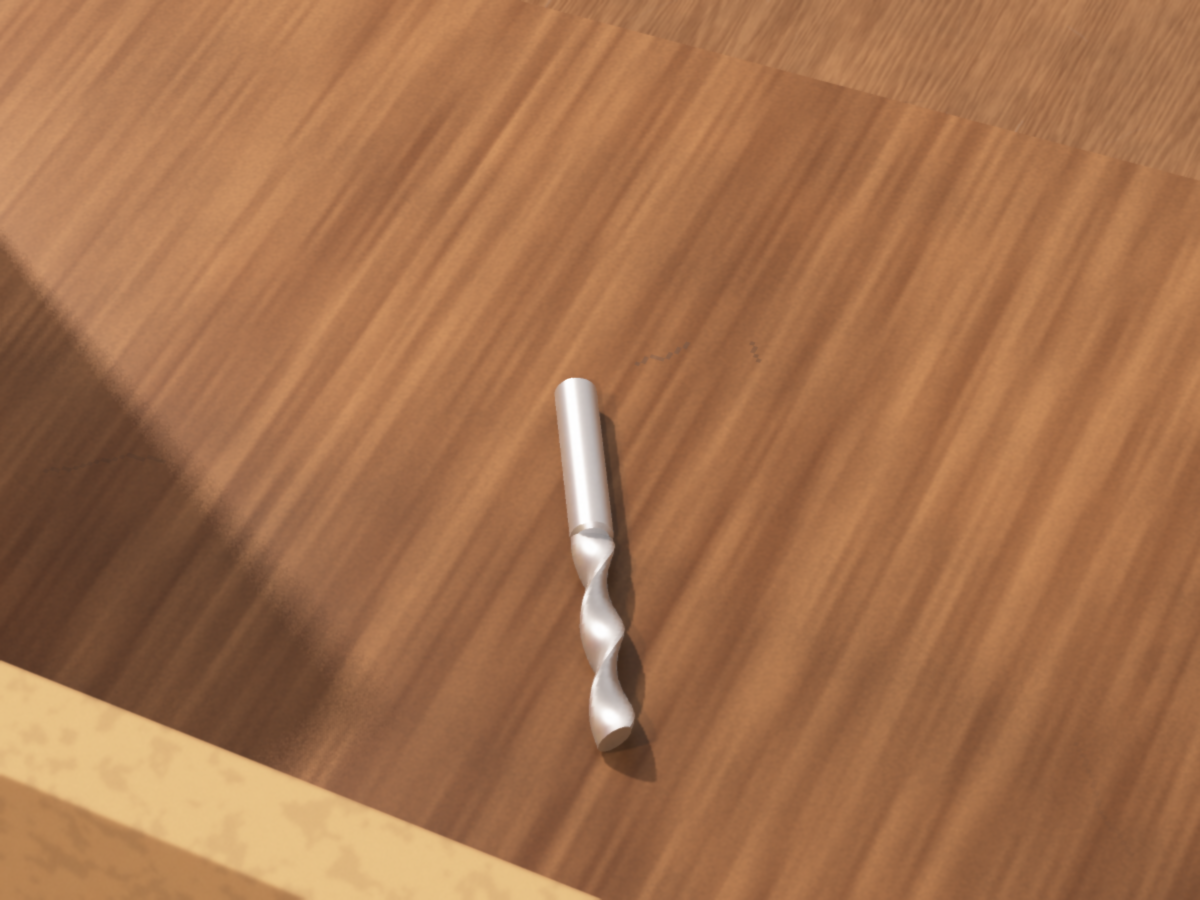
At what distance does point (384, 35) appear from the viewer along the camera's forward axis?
626mm

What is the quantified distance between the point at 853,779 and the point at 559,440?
0.245ft

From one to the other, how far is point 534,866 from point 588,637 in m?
0.038

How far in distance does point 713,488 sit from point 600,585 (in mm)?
29

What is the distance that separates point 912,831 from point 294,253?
148mm

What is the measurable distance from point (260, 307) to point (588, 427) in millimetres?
61

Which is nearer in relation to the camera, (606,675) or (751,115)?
(606,675)

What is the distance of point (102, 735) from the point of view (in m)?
0.238

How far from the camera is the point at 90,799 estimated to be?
234 millimetres

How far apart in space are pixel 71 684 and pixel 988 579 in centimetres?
13.2

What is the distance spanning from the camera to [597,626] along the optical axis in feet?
1.733

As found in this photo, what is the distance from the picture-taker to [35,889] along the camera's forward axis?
0.244 metres

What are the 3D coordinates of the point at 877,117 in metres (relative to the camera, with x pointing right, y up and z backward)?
(0.045, 0.054, -0.608)

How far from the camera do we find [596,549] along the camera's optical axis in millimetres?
538

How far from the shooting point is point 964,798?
0.511 m

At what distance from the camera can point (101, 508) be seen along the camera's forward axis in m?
0.553

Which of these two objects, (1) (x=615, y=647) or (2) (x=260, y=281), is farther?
(2) (x=260, y=281)

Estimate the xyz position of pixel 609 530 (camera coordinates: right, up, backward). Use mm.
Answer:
(1, -12, -541)

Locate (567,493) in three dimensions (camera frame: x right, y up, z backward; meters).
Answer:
(-0.005, -0.006, -0.546)

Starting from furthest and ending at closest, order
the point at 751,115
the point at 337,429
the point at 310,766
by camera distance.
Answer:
1. the point at 751,115
2. the point at 337,429
3. the point at 310,766

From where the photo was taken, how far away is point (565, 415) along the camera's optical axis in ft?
1.823

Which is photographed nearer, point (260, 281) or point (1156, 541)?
point (1156, 541)

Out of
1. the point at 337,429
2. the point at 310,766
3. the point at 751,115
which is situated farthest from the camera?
the point at 751,115
